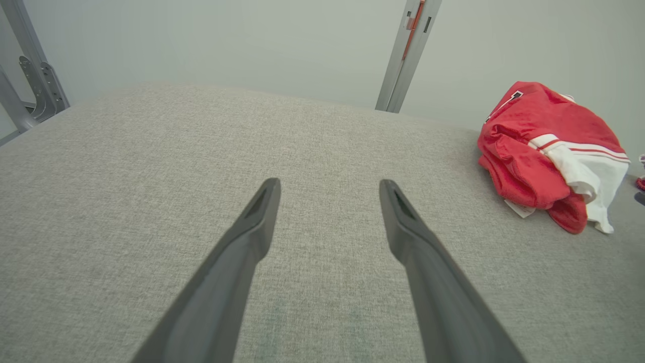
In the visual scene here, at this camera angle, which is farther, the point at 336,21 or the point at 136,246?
the point at 336,21

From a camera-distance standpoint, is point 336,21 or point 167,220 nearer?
point 167,220

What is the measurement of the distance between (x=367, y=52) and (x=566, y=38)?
0.513 meters

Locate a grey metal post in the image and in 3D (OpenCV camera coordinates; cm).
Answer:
(408,45), at (22.2, -32.8, 62.7)

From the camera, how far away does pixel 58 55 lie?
65.4 cm

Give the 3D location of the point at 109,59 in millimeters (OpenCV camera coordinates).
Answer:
(-597, -319, 661)

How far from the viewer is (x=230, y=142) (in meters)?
0.264

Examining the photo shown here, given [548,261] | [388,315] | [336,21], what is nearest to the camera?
[388,315]

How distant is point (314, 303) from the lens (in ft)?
0.508

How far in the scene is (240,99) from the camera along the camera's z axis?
1.194 feet

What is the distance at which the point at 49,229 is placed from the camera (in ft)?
0.539

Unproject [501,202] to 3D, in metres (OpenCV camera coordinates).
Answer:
(0.190, 0.031, 0.255)

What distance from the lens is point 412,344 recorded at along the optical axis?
146 mm

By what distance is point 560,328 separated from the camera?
0.164 metres

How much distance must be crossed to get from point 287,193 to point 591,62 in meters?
0.923

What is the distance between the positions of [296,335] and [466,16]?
741 mm

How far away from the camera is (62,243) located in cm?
15.8
